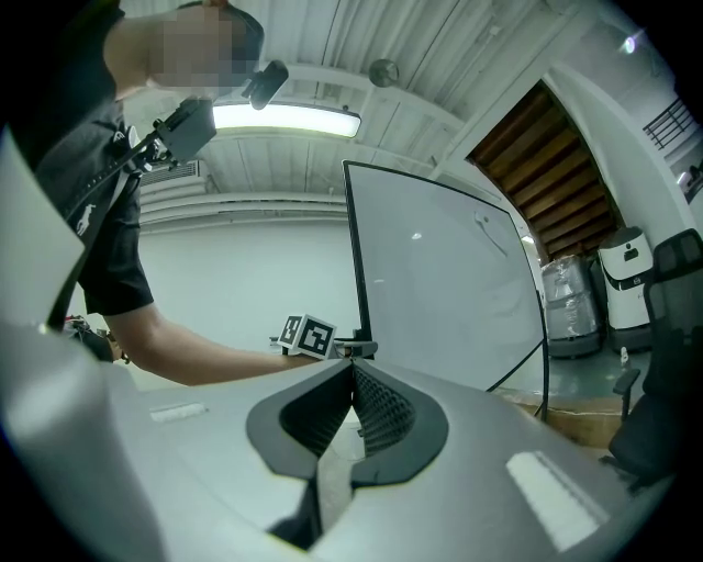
**Question:** Need the closer of point 447,369 and point 458,237 to the camera.
**Answer:** Point 447,369 is in front.

**Question:** the depth at point 233,260? (Unit: metres) No need to be exact.
**Answer:** The depth is 1.87 m.

**Question:** distance camera the board located at 441,285
(Unit: metres) No need to be exact.
**Answer:** I'd estimate 0.49 m.

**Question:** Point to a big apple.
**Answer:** I don't see any big apple in this image.

